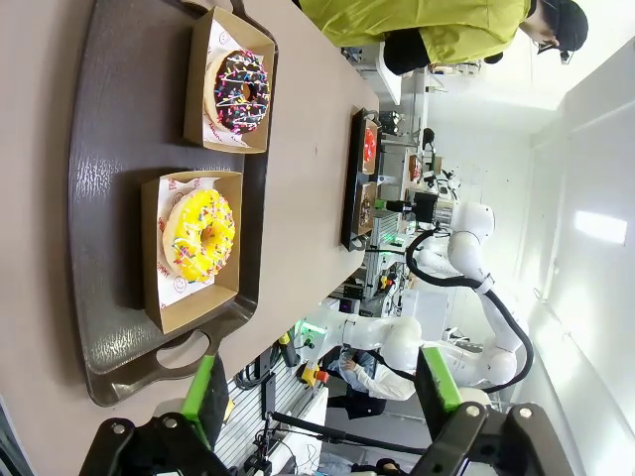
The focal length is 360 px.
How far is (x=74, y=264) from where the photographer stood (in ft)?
0.783

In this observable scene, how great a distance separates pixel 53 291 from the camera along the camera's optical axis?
222 millimetres

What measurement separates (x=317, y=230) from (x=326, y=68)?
343 millimetres

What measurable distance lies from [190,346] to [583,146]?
4.537 metres

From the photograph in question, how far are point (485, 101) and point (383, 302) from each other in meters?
3.260

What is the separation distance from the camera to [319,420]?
1.461m

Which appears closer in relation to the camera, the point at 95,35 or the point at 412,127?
the point at 95,35

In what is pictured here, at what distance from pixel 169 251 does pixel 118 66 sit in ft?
0.561

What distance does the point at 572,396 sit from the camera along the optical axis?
8.465ft

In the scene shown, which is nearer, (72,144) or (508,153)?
(72,144)

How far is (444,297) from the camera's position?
275.6 centimetres

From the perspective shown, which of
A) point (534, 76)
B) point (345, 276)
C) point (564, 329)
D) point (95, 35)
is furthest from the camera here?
point (534, 76)

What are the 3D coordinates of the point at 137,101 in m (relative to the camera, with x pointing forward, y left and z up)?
(0.270, 0.157, 0.123)

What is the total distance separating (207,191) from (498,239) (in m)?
5.020

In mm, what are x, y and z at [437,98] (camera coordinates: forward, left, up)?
(4421, -1630, 1955)

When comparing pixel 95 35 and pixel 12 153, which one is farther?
pixel 95 35

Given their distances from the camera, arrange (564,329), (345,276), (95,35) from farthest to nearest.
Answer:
(564,329) → (345,276) → (95,35)

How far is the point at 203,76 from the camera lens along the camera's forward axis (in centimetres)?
30.1

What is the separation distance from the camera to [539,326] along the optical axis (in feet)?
12.536

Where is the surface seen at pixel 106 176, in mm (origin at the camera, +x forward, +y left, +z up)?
(258, 173, 55)

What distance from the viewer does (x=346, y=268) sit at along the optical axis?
104.1cm

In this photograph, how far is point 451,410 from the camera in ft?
0.315

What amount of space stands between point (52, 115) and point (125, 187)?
9.6 cm
